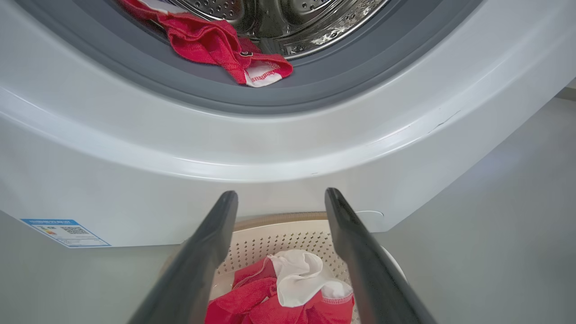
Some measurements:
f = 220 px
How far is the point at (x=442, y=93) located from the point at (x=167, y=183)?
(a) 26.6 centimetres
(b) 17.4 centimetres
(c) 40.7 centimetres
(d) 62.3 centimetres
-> a
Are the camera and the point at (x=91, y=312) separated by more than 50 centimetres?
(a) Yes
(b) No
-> b
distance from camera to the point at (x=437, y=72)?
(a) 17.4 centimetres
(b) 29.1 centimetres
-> a
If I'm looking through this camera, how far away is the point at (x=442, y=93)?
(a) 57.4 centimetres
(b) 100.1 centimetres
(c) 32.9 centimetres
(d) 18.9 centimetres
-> d
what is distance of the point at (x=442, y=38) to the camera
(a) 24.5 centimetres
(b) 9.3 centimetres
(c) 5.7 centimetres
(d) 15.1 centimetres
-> d
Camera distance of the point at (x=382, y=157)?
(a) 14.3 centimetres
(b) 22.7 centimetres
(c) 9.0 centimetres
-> b
